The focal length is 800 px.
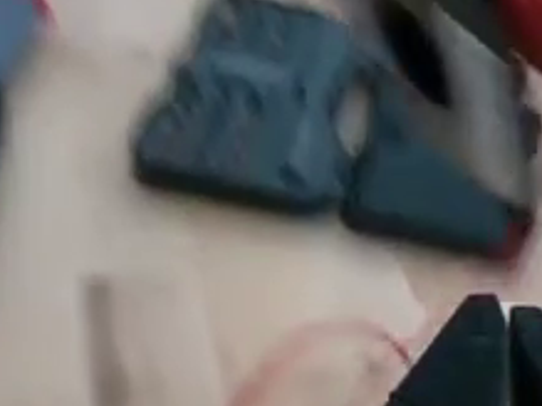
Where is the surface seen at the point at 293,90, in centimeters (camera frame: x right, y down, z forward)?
(1.2, -5.6, 40.6)

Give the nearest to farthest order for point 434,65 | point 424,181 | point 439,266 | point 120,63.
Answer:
point 434,65, point 439,266, point 424,181, point 120,63

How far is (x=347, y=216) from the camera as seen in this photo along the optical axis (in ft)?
1.204

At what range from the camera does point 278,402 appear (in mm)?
302

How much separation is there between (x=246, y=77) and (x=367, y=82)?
71mm

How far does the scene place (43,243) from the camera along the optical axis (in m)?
0.343

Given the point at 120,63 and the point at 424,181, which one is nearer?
the point at 424,181

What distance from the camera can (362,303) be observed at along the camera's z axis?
0.339 meters

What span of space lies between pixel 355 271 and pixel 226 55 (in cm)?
13.8

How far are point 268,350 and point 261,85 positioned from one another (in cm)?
14.5

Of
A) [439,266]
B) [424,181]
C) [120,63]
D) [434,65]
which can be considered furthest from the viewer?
[120,63]

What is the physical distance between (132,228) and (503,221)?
16.7 cm

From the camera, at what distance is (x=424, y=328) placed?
33.3cm

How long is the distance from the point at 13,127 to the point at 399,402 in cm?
34.3

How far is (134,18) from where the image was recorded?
463mm

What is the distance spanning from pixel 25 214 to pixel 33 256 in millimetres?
24

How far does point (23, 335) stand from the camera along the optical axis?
31.2cm

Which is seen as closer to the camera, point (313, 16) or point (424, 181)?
point (424, 181)

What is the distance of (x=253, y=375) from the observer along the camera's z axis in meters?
0.309

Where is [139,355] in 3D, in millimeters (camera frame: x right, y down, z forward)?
(-46, 56, 310)

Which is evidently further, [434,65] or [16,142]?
[16,142]

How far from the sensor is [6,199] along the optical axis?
0.358 m

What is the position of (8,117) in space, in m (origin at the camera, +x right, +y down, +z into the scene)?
(-0.116, -0.039, 0.394)
